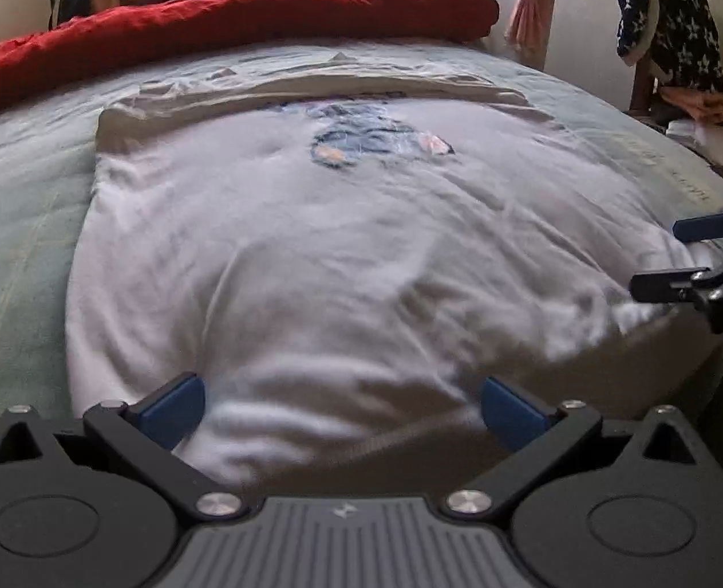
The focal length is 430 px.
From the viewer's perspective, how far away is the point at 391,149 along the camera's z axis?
0.923 ft

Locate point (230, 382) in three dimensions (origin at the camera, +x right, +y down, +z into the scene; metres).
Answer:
(-0.045, 0.031, 0.140)

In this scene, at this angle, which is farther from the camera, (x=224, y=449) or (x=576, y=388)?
(x=576, y=388)

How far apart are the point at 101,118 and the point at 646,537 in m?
0.384

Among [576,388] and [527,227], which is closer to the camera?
[576,388]

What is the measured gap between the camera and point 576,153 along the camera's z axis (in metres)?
0.335

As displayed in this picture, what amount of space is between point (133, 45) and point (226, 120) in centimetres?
48.1

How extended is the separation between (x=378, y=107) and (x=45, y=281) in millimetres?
298

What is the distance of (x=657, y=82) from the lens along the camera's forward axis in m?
0.949

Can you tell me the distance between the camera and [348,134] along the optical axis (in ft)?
0.980

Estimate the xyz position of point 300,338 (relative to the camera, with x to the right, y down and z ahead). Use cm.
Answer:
(-2.2, 1.6, 15.4)

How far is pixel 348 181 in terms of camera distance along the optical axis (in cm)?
24.5

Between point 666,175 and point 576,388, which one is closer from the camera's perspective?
point 576,388

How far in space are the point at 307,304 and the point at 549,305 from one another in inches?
4.27

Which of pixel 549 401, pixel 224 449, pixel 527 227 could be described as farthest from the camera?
pixel 527 227

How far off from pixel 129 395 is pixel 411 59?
0.646 meters

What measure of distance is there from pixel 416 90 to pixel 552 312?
0.313 m

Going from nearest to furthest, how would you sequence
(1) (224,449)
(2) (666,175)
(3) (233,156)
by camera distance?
1. (1) (224,449)
2. (3) (233,156)
3. (2) (666,175)

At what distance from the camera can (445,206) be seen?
0.748ft

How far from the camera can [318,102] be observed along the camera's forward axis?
0.355m

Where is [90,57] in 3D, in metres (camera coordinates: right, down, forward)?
(-0.474, -0.412, 0.548)

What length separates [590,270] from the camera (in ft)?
0.677

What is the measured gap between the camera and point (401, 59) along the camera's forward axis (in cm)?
60.0
